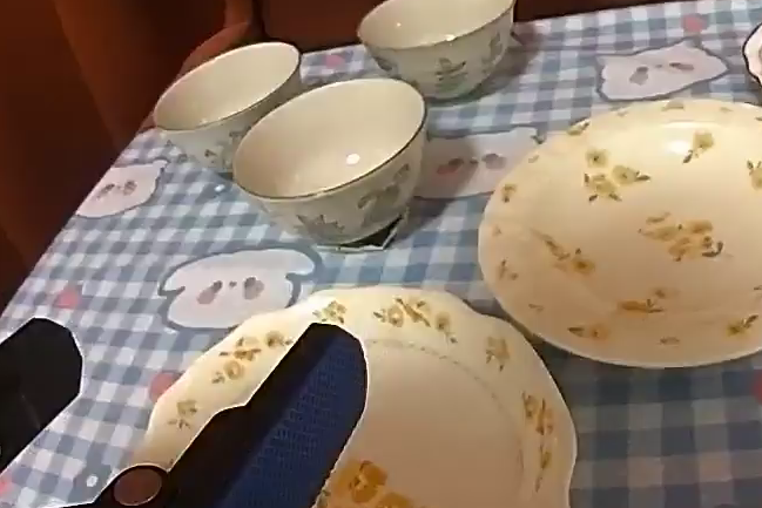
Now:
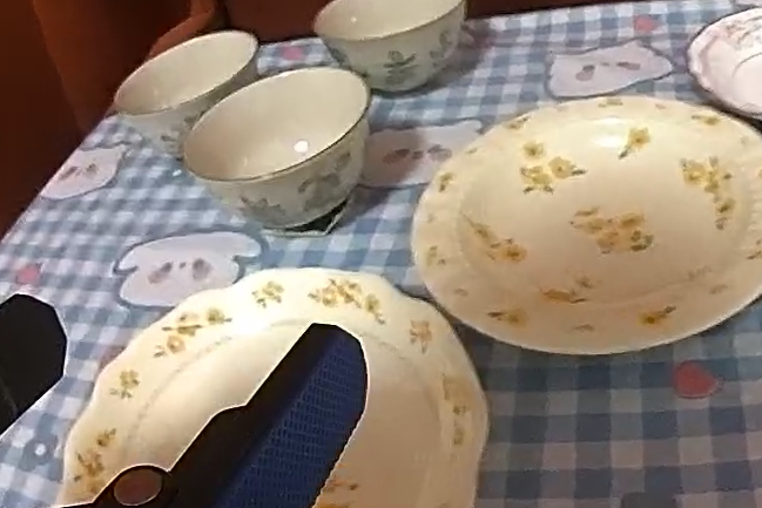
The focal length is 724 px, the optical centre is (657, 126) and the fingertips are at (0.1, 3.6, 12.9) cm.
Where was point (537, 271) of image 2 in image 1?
[611, 282]
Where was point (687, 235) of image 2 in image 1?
[758, 240]
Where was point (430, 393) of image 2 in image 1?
[509, 412]
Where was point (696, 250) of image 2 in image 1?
out of view
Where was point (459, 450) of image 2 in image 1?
[547, 472]
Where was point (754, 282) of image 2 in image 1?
out of view
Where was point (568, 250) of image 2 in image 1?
[640, 259]
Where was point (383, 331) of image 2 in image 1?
[454, 350]
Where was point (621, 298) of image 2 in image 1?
[700, 308]
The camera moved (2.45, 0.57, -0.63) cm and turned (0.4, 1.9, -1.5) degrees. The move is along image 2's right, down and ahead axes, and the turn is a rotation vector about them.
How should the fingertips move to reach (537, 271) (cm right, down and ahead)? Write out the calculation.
Match in image 1: (611, 282)
Lens distortion: small
Without the rotation = (611, 282) rotated by (-0.4, -1.9, 1.5) degrees = (583, 286)
Parallax in x = 583 - 537 = 46 px
Pixels from centre = 583 - 657 = -74 px
Depth = (focal length × move right - pixels from centre × move ahead) / parallax = (724 × 2.45 - (-74) × (-0.63)) / 46 = (1773.8 - 46.62) / 46 = 1727.18 / 46 = 37.5 cm
Right of the camera ≈ -6.4 cm
Down from the camera ≈ 7.7 cm
Offset = (right, down, depth) - fingertips = (-6.4, 7.7, 37.5) - (0.1, 3.6, 12.9) = (-6.5, 4.1, 24.6) cm
Would the fingertips close on that exact spot? no
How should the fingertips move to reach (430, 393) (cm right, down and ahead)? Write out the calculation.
Match in image 1: (509, 412)
Lens distortion: too large to triangulate
Depth ≈ 29.5 cm
Right of the camera ≈ -10.1 cm
Down from the camera ≈ 11.9 cm
Offset = (right, down, depth) - fingertips = (-10.1, 11.9, 29.5) - (0.1, 3.6, 12.9) = (-10.2, 8.3, 16.6) cm
Would the fingertips close on that exact spot? no
